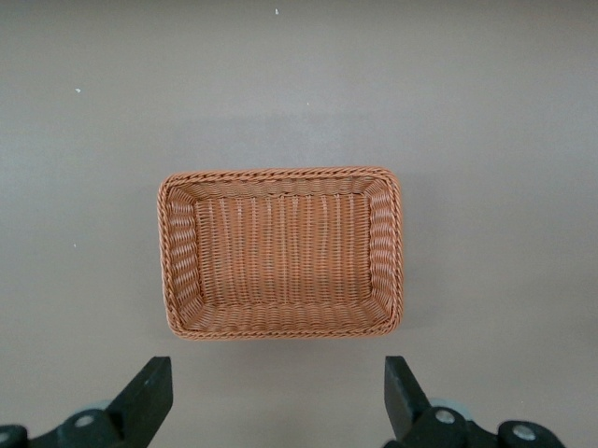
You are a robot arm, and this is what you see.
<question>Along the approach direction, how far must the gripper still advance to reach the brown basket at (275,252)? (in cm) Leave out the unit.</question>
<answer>40.7</answer>
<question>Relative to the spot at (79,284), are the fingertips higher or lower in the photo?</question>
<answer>lower</answer>
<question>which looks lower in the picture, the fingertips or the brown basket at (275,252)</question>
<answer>the fingertips</answer>
